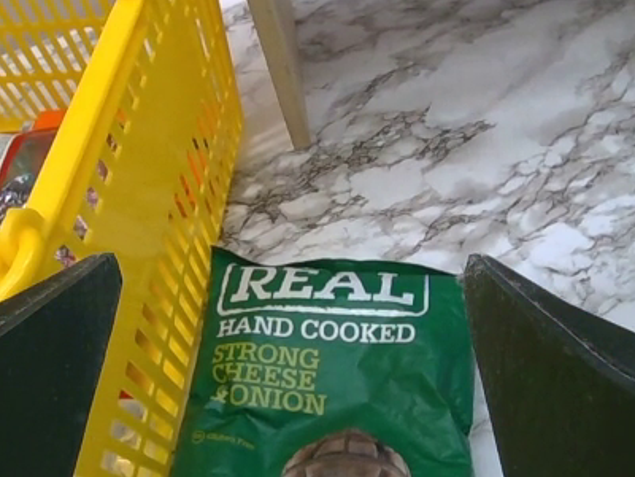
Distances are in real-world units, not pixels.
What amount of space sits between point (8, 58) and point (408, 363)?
1.400ft

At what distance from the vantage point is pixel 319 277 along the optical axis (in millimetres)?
406

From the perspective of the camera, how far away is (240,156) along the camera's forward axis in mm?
528

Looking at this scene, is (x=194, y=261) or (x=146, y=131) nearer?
(x=146, y=131)

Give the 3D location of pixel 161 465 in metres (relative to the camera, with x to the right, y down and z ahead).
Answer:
(-0.088, 0.126, 0.356)

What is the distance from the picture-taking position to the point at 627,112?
0.481 metres

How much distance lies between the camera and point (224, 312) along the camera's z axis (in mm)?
405

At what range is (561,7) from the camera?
21.84 inches

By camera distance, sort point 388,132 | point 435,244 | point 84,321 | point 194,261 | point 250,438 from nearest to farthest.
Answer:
point 84,321 < point 250,438 < point 194,261 < point 435,244 < point 388,132

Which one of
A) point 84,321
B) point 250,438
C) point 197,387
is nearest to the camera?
point 84,321

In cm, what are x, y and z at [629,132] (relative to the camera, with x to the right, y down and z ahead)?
(24.0, -8.1, 47.2)

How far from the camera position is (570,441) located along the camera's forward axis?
0.093 m

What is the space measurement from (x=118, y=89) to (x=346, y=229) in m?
0.241

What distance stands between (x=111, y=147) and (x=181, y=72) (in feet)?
0.305

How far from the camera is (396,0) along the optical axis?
23.60 inches

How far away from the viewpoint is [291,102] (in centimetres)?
47.4

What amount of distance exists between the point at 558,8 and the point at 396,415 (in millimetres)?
409

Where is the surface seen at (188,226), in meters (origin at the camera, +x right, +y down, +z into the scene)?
(-0.084, -0.008, 0.404)

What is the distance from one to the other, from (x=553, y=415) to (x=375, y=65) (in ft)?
1.620

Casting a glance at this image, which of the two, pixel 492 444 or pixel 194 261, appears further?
pixel 194 261

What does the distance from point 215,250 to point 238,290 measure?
0.049 meters

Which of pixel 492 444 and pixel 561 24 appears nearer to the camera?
pixel 492 444

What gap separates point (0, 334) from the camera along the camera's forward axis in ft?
0.317
